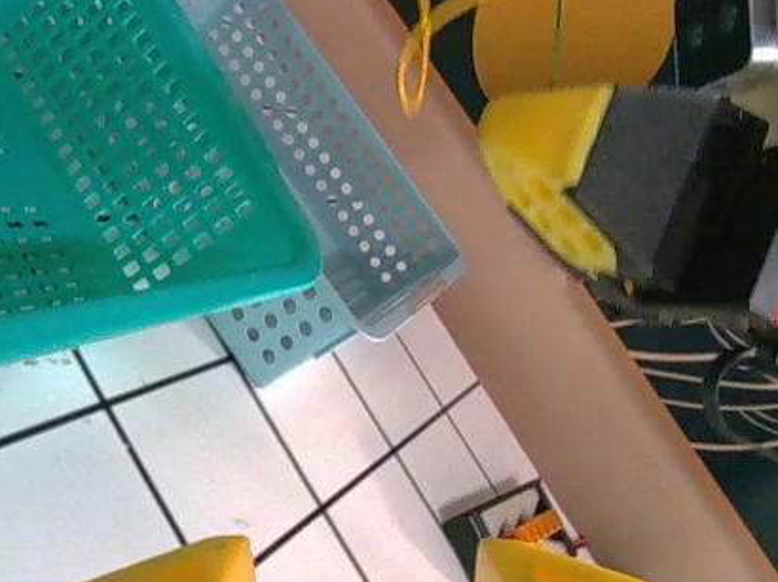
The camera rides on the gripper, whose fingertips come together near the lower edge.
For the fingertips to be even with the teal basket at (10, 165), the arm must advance 30 cm.
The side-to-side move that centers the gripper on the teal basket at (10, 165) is 18 cm left.
